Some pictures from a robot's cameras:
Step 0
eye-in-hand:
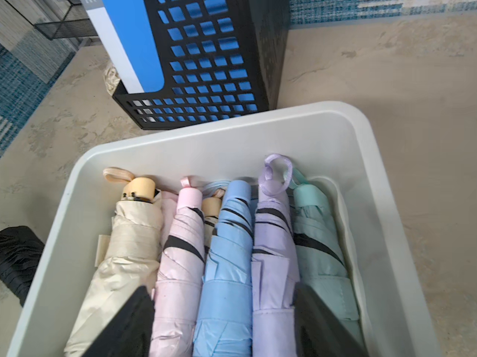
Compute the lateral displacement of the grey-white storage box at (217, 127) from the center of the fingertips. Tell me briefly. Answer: 0.7 centimeters to the left, roughly.
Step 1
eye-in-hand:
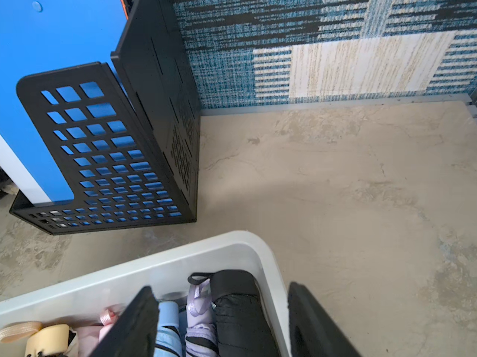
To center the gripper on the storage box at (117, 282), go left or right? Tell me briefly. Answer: That's left.
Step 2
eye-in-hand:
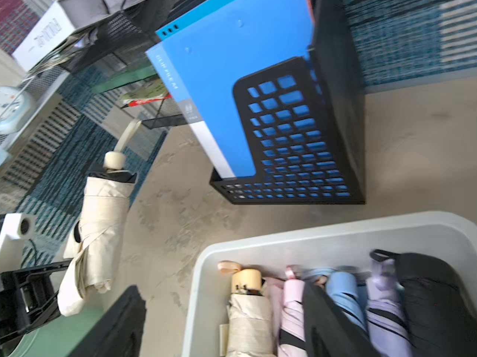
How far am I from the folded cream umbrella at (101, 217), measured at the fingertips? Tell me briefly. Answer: Looks like 28.0 centimeters.
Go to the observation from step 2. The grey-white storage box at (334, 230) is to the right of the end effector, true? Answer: yes
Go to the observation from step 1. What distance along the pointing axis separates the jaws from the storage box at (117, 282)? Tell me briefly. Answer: 9.9 centimeters.
